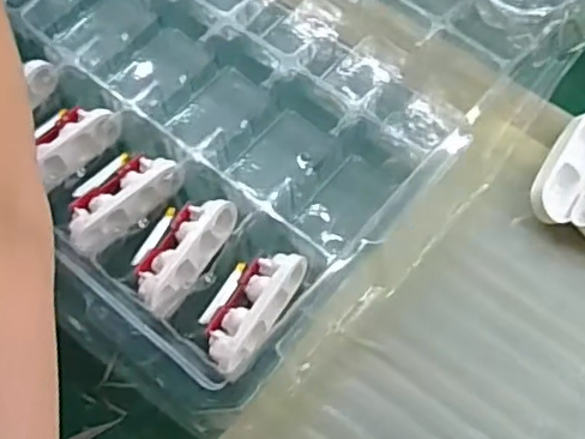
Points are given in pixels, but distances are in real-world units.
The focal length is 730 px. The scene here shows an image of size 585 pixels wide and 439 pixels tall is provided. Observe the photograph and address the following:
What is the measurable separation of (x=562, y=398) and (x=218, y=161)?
0.197 m

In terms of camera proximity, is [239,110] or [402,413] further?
[239,110]

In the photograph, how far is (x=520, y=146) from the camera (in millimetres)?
378

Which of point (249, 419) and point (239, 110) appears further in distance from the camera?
point (239, 110)

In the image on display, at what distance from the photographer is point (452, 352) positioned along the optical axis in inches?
12.97

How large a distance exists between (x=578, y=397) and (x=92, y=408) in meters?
0.214

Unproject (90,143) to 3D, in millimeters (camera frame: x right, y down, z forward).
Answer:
(-102, -38, 366)

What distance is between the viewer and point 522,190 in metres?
0.367

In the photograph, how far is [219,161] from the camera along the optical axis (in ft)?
1.215

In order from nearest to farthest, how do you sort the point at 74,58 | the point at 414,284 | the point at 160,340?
the point at 160,340 < the point at 414,284 < the point at 74,58

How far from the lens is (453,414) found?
1.046 ft

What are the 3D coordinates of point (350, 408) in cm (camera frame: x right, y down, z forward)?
(2.5, 8.3, 31.9)

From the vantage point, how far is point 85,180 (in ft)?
1.174

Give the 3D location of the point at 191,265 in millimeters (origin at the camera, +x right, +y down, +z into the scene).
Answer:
(-47, 21, 339)

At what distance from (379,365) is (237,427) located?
0.068m

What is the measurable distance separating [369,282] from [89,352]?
0.132 m

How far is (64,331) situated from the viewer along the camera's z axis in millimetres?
327

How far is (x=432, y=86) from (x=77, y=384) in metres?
0.239

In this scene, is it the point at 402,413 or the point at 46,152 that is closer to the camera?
the point at 402,413

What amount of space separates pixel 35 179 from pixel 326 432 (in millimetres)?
162

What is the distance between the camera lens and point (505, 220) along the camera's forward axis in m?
0.359

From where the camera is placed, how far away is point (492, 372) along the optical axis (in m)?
0.326

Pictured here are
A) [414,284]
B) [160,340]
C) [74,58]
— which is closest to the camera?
[160,340]
